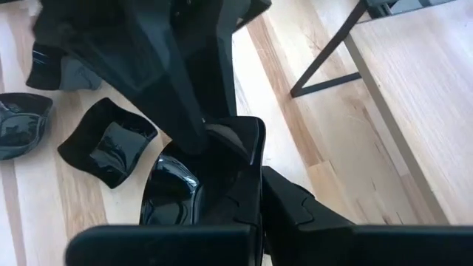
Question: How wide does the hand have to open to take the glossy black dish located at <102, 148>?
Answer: Approximately 80 millimeters

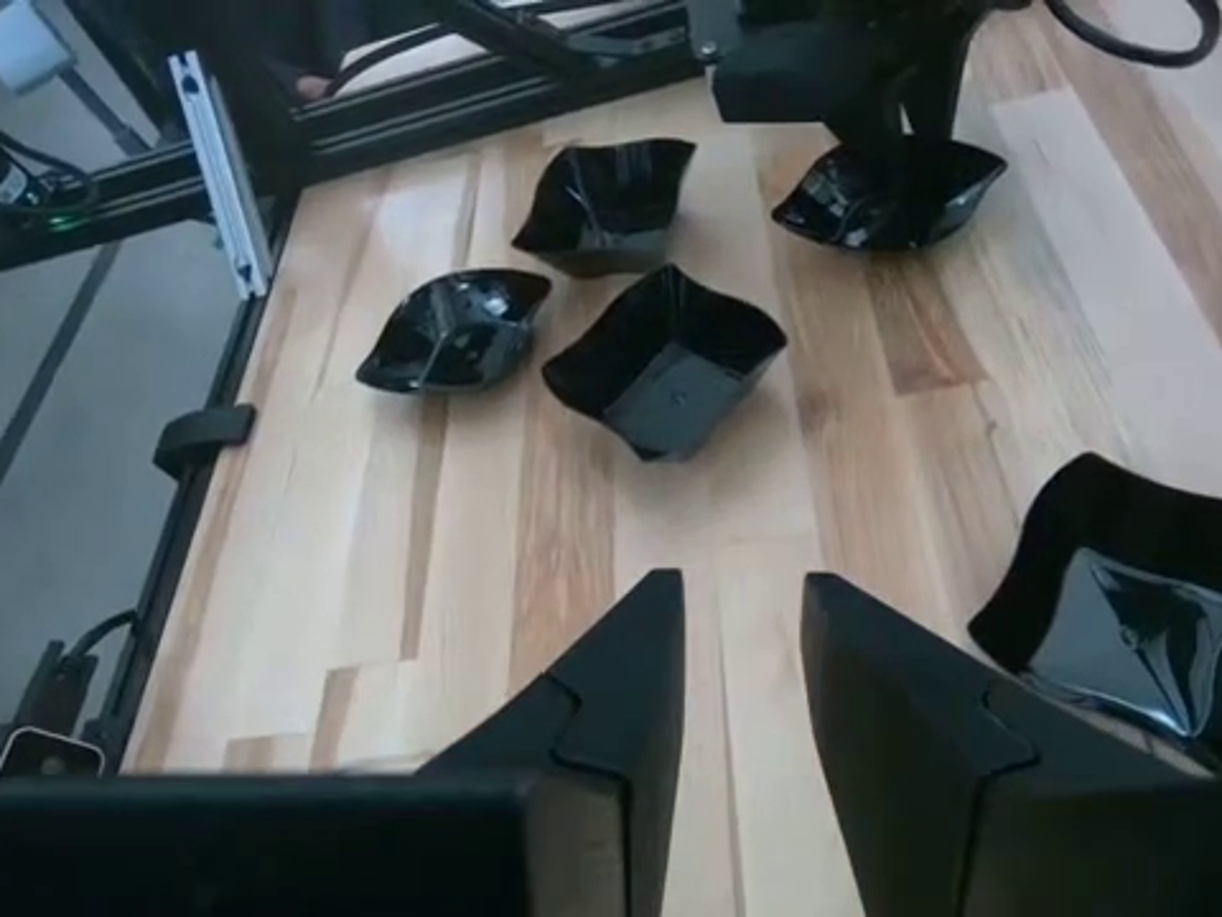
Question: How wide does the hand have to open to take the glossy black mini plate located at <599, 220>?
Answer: Approximately 79 millimeters

